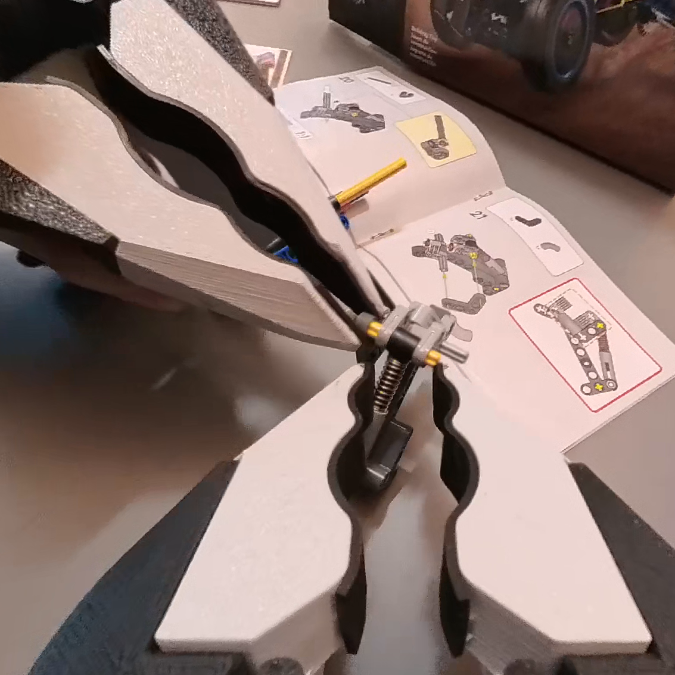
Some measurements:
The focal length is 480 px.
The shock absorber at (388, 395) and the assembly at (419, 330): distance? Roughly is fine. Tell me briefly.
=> Just about 2 cm.
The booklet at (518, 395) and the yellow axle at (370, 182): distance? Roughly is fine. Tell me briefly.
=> Just about 11 cm.
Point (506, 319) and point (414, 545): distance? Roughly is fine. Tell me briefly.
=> Just about 11 cm.
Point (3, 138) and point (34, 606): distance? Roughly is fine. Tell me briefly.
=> Just about 13 cm.
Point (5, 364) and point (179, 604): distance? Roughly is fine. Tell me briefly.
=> Just about 17 cm.
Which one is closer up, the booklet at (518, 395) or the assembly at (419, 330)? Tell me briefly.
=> Should be the assembly.
